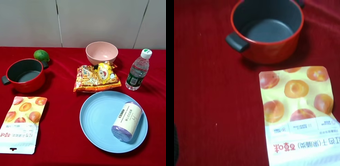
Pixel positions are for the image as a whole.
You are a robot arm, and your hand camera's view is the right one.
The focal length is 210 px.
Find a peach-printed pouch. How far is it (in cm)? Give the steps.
Location: (300, 110)
Endpoints: (264, 123), (333, 115)
Apparent size = √((333 − 264)² + (123 − 115)²) = 69 px
Real size ≈ 12.3 cm
Depth = focal length × real size ÷ apparent size = 210 × 12.3 ÷ 69 = 37.4 cm
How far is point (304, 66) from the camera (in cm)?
43.2
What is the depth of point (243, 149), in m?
0.362
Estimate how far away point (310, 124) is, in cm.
36.3
